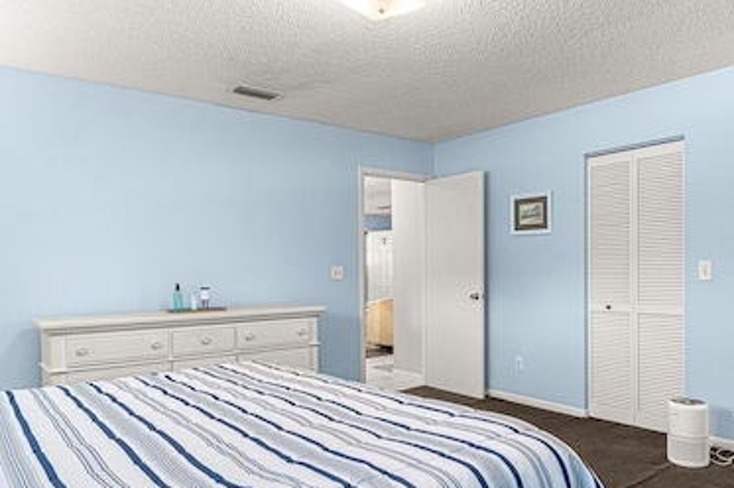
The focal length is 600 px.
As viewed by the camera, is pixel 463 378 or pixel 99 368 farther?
pixel 463 378

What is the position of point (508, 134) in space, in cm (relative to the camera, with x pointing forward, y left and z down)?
(517, -123, -94)

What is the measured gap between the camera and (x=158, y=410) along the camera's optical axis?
6.87 ft

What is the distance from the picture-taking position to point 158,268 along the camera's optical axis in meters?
4.27

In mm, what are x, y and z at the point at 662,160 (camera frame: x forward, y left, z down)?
(4075, -2054, -577)

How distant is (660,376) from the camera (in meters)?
4.04

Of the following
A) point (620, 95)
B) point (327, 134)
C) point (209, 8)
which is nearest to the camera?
point (209, 8)

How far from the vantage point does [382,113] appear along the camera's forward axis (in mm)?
4795

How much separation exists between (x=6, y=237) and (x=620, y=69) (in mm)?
3878

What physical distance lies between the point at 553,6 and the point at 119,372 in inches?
123

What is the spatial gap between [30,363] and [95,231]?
90 centimetres

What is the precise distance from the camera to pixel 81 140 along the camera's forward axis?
4034 mm

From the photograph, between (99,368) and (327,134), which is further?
(327,134)

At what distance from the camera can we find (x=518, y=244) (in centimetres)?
510

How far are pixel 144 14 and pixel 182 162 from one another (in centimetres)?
151

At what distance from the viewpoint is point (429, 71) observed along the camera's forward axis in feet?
12.5

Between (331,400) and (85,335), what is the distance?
2074 mm

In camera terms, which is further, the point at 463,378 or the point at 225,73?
the point at 463,378

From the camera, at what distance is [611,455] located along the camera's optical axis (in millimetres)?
3574

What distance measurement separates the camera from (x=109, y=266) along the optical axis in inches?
161

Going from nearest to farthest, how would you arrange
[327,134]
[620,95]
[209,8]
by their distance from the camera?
[209,8] → [620,95] → [327,134]

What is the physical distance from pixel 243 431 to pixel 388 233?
8551 mm

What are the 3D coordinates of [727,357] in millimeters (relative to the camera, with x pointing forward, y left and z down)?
(3627, -2285, 718)
